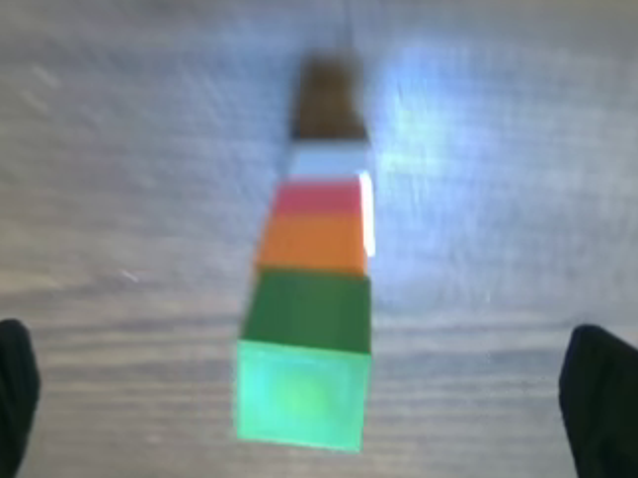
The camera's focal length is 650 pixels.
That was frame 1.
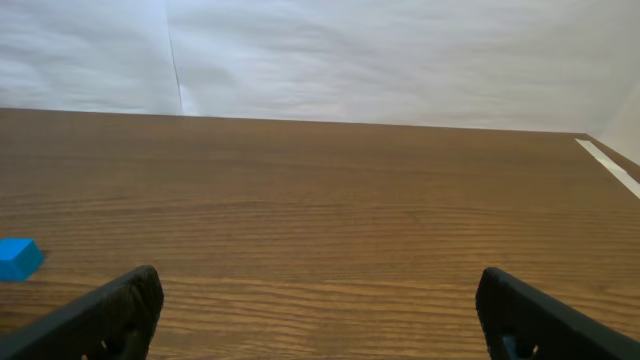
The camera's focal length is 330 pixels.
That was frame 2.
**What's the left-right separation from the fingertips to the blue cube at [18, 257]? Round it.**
left 11 inches

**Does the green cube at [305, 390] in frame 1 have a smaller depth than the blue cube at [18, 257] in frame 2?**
yes

